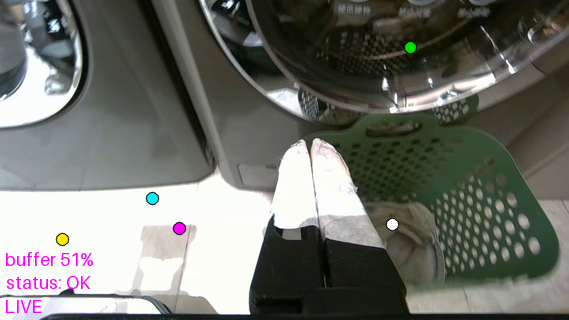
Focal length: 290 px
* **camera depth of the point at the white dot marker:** 66 centimeters.
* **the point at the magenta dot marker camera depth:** 73 centimeters.
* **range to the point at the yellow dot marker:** 72 centimeters.
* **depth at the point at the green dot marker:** 39 centimeters.
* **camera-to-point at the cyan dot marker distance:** 77 centimeters.
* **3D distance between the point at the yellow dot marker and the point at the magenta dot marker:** 30 centimeters.
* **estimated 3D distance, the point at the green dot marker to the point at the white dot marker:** 41 centimeters.
